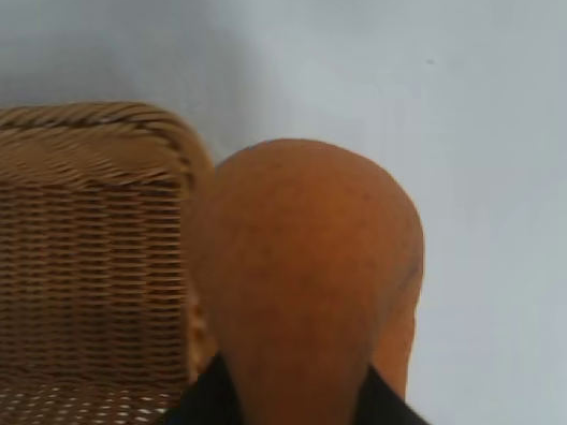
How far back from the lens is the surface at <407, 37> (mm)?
282 mm.
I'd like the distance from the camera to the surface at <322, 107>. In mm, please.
295 mm.
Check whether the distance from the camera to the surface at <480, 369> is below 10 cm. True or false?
False.
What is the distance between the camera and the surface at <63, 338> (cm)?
34.2 cm.
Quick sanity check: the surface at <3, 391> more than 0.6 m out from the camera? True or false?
False.
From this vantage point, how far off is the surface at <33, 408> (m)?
0.322 m.
